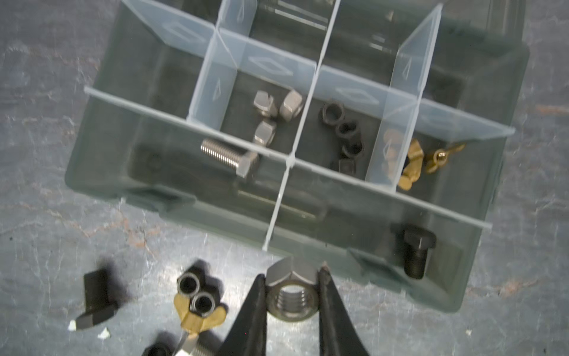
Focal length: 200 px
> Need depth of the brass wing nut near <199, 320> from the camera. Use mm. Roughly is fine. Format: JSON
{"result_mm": 177}
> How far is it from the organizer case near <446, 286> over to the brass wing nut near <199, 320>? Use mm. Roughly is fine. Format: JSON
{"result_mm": 210}
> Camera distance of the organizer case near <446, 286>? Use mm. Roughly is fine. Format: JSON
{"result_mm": 160}
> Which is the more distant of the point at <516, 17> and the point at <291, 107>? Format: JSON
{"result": "point at <516, 17>"}
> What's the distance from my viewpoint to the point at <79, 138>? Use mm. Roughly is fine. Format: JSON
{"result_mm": 143}
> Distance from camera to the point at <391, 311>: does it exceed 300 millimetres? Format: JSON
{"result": false}
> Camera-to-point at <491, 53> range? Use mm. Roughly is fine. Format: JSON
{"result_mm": 168}
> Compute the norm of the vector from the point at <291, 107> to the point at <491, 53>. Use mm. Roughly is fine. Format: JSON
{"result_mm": 174}
